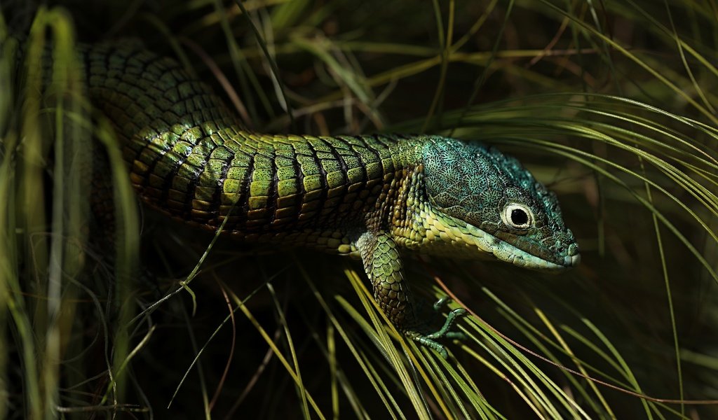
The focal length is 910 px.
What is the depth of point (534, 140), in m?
0.15
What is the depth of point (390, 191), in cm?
14.3
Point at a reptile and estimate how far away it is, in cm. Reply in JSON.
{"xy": [323, 181], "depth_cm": 13.7}
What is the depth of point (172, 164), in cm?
13.6
